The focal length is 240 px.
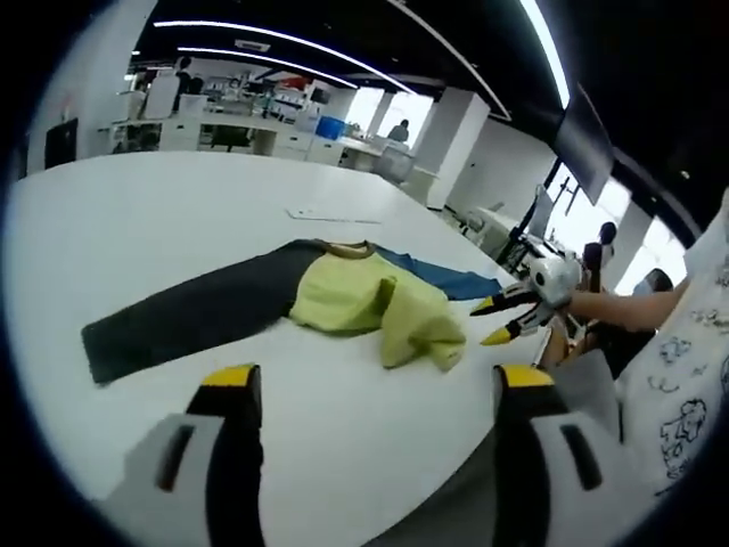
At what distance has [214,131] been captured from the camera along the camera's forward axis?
7.111 feet

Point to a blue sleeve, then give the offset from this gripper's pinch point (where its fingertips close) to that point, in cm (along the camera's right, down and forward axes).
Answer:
(450, 277), offset (19.6, -2.5, 47.4)

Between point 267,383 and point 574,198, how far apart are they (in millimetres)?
2040

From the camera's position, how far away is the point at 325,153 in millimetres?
2370

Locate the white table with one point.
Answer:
[137,217]

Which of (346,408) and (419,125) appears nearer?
(346,408)

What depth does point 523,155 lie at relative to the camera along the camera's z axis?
399.3cm

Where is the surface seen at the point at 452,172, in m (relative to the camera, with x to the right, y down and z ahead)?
(1.559, -1.906, 4.395)

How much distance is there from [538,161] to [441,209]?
8.077 ft

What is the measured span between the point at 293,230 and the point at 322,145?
2.216 m

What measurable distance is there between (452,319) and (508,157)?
5361 mm

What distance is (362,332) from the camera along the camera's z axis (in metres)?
0.343

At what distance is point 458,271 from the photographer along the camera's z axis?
25.66 inches

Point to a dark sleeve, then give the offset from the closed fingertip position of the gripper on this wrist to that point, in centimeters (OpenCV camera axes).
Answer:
[182, 319], offset (-23.5, 1.4, 9.7)

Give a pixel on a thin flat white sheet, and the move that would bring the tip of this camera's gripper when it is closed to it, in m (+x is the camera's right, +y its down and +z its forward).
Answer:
(330, 214), offset (-0.118, -0.194, 0.513)

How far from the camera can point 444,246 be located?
30.89 inches

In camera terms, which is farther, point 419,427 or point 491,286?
point 491,286

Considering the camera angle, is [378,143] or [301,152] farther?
[378,143]

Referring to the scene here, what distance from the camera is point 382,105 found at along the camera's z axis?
223.99 inches

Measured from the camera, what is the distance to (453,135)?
3833 mm

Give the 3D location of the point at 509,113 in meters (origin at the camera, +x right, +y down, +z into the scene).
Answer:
(2.844, -3.257, 3.709)
